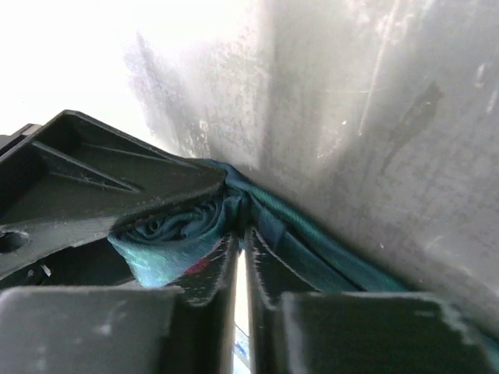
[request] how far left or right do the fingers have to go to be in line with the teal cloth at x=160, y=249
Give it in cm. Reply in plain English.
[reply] Probably 3.2 centimetres to the left.
